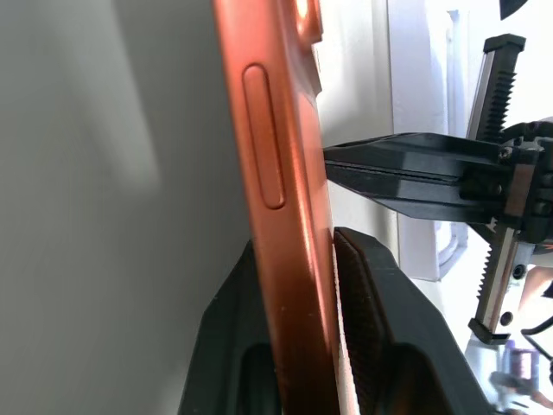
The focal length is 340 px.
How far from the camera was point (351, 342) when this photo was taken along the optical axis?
70 millimetres

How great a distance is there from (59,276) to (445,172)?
0.397 feet

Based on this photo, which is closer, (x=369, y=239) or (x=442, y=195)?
(x=369, y=239)

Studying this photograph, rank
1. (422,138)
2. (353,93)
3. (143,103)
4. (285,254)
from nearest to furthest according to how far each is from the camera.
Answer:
(285,254) → (143,103) → (422,138) → (353,93)

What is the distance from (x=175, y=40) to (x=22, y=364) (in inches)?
3.08

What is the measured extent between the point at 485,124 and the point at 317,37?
0.119 metres

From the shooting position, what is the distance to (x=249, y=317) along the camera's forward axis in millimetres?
64

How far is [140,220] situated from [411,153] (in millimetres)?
91

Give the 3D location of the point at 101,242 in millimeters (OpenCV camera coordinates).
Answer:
(-37, 7, 72)

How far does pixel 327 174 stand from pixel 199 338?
0.244 feet

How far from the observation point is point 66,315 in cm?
6.7

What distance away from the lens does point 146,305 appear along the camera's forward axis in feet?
0.255

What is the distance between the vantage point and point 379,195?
0.403ft

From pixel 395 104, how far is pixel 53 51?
193 millimetres

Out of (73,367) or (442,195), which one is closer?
(73,367)

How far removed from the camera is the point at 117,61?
0.243 feet

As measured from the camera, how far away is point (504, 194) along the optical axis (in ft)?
0.417

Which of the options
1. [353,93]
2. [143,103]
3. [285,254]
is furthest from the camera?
[353,93]

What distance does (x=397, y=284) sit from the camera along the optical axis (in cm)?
6.6

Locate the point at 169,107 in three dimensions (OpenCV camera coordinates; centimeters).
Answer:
(-2.6, -2.5, 8.4)

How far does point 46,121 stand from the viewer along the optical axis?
0.064m

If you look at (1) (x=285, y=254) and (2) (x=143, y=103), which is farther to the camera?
(2) (x=143, y=103)

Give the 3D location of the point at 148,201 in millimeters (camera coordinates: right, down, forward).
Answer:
(-30, -2, 80)
